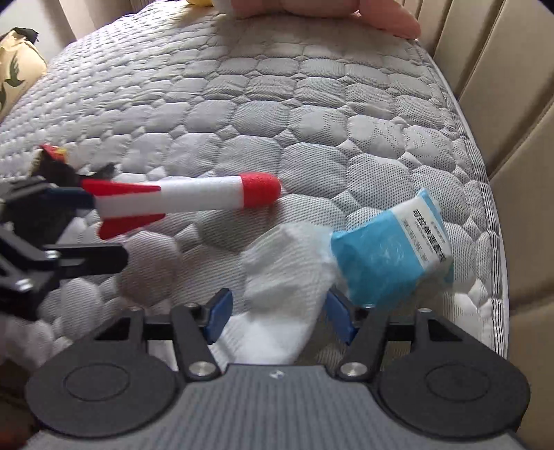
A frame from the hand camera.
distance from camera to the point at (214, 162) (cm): 27.1
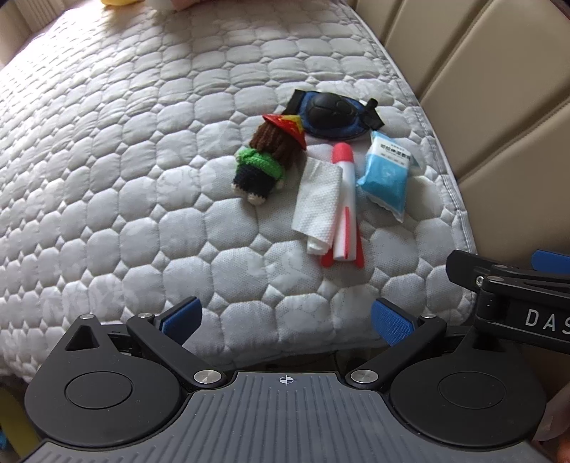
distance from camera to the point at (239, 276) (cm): 33.5
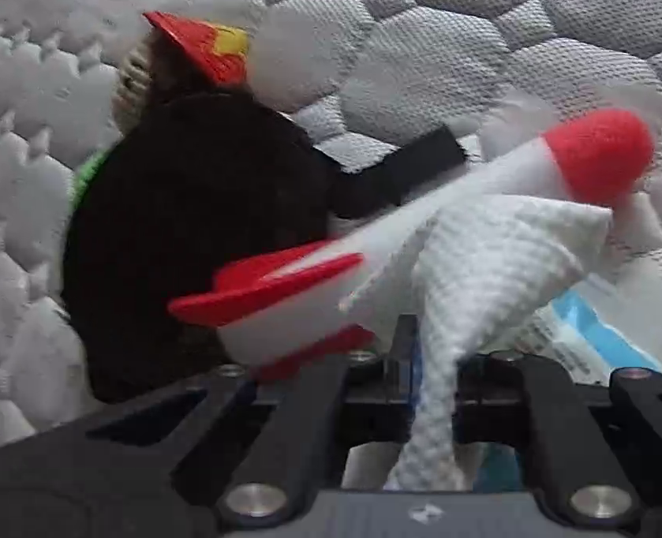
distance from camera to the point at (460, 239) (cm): 12.8
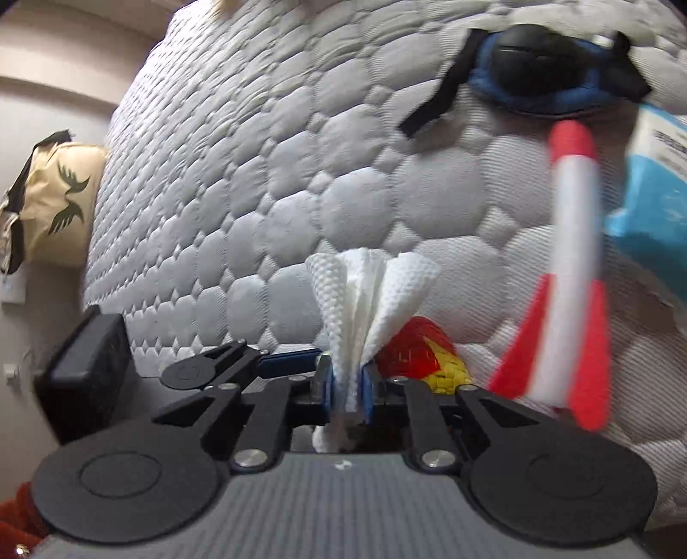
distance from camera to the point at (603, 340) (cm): 11.4
